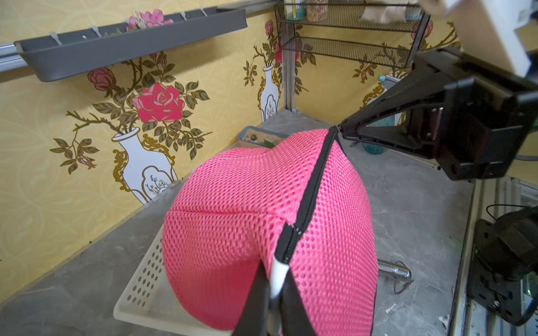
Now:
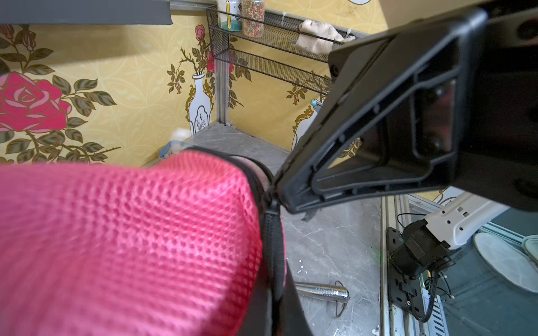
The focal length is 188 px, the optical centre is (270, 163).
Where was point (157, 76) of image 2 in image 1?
[236, 73]
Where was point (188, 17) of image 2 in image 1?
[259, 16]
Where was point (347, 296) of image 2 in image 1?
[409, 276]
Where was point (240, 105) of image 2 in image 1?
[306, 90]
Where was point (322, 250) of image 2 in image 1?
[385, 230]
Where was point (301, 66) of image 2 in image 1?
[370, 40]
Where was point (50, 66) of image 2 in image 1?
[173, 76]
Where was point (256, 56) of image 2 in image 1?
[320, 39]
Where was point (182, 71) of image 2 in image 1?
[255, 66]
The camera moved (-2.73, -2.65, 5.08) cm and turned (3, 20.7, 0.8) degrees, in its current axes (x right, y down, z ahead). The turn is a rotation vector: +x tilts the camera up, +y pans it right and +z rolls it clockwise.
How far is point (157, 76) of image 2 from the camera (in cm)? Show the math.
Match in image 1: (236, 73)
Lens distortion: small, but non-square pixels can throw off triangulation
Depth ≈ 56.0 cm
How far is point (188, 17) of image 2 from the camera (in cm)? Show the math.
Match in image 1: (259, 16)
Lens distortion: small, but non-square pixels can throw off triangulation
Depth ≈ 58.3 cm
